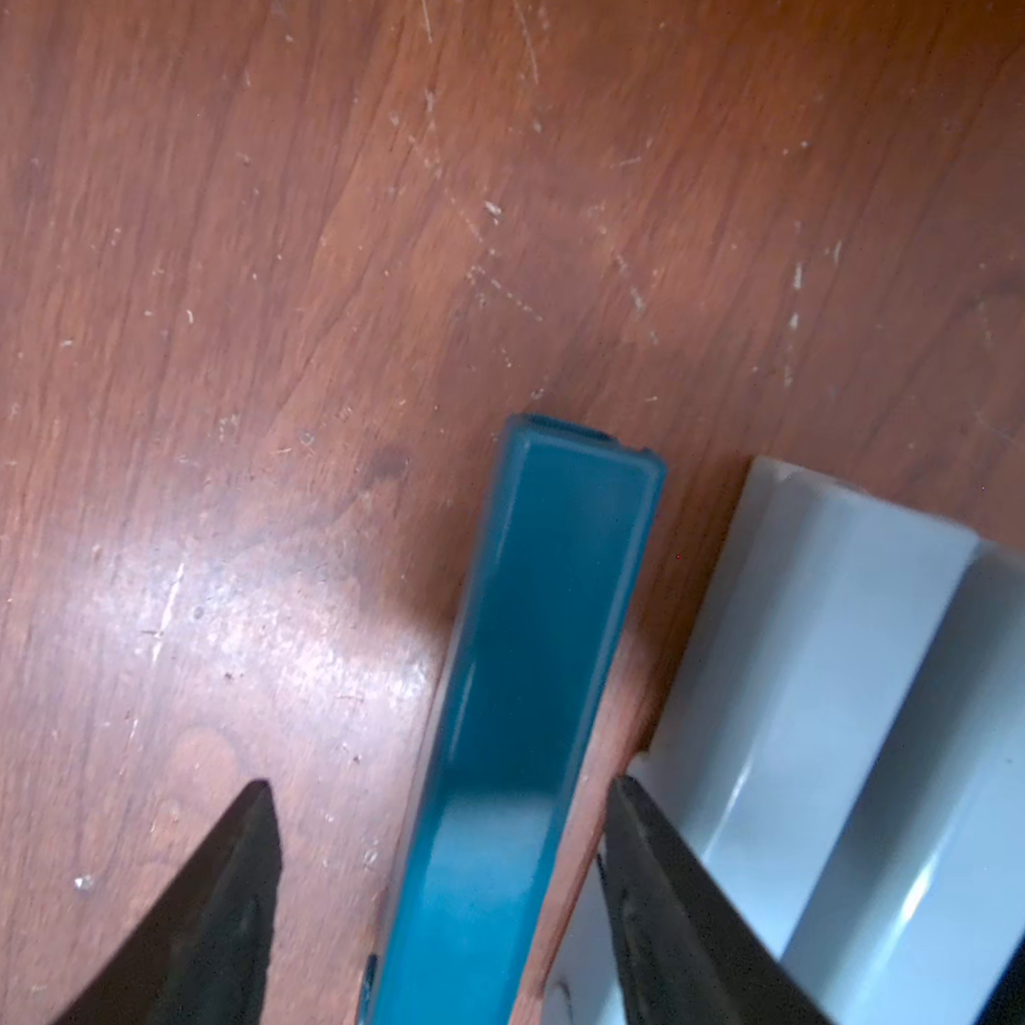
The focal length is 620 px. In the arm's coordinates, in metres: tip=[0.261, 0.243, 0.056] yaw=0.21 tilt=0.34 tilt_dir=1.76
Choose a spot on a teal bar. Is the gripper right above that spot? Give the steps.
Teal bar: pixel (511, 688)
Where the gripper would land: (455, 758)
Offset right in the image ~ 0.010 m
Offset up in the image ~ 0.013 m
Image right, in the arm's axes = (cos(yaw), sin(yaw)) = (cos(0.21), sin(0.21)) = (0.978, 0.208)
Image up, in the arm's axes = (-sin(yaw), cos(yaw)) = (-0.208, 0.978)
Move = offset right * image right + offset up * image up = 0.010 * (0.978, 0.208) + 0.013 * (-0.208, 0.978) = (0.007, 0.015) m
Goal = tip + move = (0.261, 0.243) + (0.007, 0.015) = (0.268, 0.258) m
Length of the move = sqrt(0.007**2 + 0.015**2) = 0.017 m
Lined up (within 0.02 m)? 0.017 < 0.02, so yes
